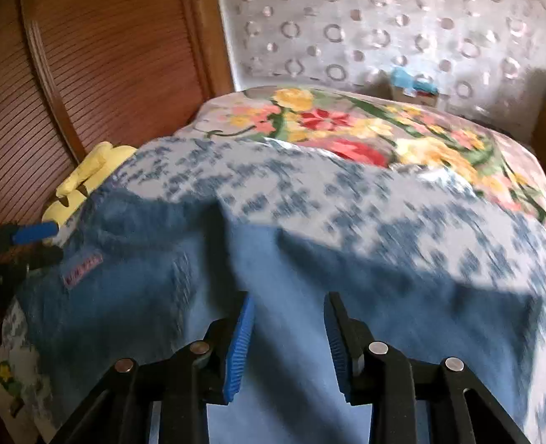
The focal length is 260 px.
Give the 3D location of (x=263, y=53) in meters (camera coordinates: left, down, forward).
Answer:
(0.094, -1.373, 1.803)

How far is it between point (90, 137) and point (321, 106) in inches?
37.92

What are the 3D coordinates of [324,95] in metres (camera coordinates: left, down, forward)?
(-0.255, -0.646, 1.204)

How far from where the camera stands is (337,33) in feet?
4.80

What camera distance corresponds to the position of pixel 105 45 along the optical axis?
57.9 cm

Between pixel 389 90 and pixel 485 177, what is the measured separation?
119.9 centimetres

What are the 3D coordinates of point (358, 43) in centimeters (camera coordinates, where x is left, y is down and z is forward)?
(-58.0, -127.7, 145.7)

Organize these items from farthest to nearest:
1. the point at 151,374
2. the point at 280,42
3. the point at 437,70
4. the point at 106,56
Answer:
1. the point at 280,42
2. the point at 437,70
3. the point at 106,56
4. the point at 151,374

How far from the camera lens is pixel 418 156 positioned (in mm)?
823

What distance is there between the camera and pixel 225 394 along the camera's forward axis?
61mm

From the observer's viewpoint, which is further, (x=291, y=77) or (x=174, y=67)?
(x=291, y=77)

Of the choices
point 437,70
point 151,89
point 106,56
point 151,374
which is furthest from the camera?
point 437,70

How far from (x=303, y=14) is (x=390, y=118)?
1.17 metres

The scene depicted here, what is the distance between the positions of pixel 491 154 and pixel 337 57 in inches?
50.95

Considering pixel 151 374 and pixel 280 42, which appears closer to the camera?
pixel 151 374

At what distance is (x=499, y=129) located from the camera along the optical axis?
1.32 meters

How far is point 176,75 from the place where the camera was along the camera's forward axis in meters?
0.91

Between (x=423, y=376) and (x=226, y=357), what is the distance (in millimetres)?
61

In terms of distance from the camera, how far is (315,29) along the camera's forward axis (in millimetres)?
1503

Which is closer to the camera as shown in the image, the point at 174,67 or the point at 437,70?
the point at 174,67

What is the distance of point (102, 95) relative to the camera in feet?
2.14

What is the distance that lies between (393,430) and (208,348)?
0.06 m

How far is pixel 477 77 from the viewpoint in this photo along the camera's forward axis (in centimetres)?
118.6
